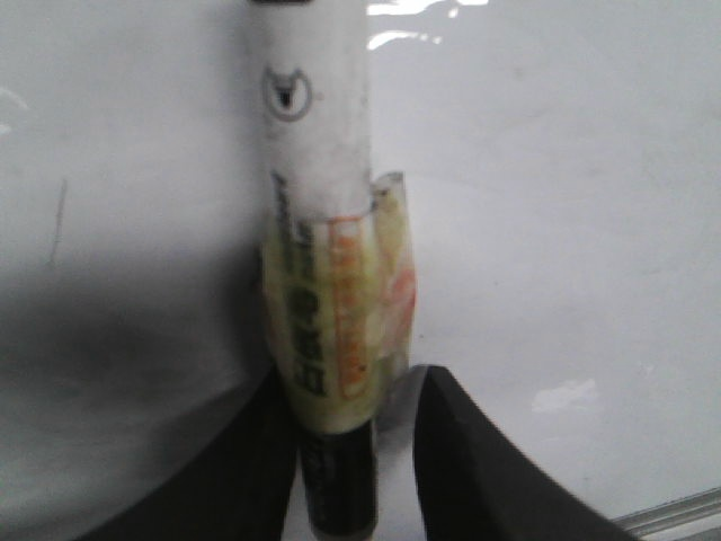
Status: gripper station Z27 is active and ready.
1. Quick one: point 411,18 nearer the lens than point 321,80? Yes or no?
no
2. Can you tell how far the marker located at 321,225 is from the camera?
2.9 inches
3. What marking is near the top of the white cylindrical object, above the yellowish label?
A small round emblem with a dark outline
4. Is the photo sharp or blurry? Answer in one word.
Blurry
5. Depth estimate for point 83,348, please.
4.3 inches
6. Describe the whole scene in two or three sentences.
A slim white cylindrical object with a black end, possibly a marker, is seen close up against a pale, slightly glossy surface. A yellowish label with orange and dark print is wrapped around it, with a loose flap sticking out to one side. Dark gripper fingers reach in from the bottom of the view.
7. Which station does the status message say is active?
Station Z27
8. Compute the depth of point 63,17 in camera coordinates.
3.3 inches
